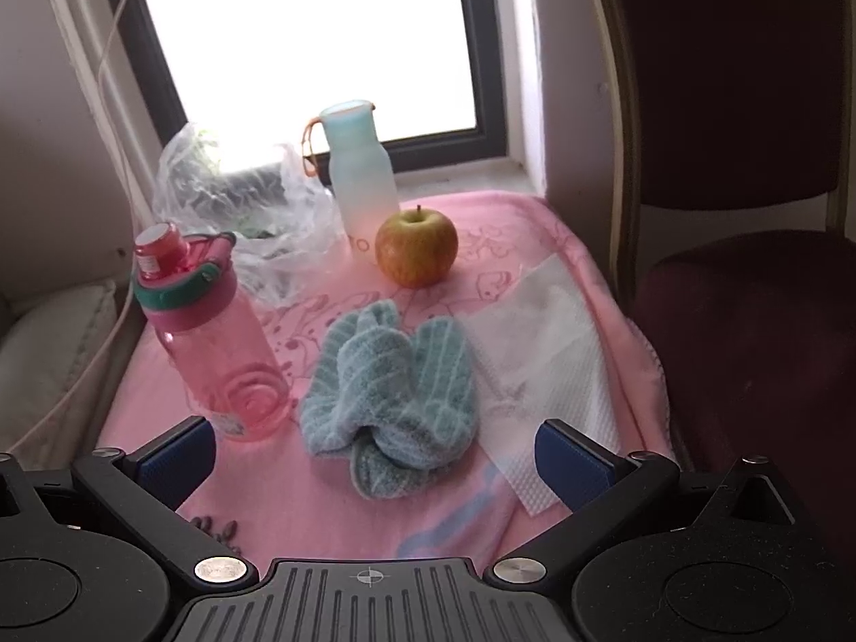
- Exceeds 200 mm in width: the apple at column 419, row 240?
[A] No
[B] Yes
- A
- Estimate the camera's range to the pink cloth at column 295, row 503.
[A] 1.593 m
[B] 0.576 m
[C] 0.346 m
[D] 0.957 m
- C
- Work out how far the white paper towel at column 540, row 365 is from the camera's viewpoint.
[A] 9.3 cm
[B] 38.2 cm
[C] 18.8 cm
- B
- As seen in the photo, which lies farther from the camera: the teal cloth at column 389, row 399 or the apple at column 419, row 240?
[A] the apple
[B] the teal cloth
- A
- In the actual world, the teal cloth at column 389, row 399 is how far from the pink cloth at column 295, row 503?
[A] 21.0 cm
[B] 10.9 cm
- B
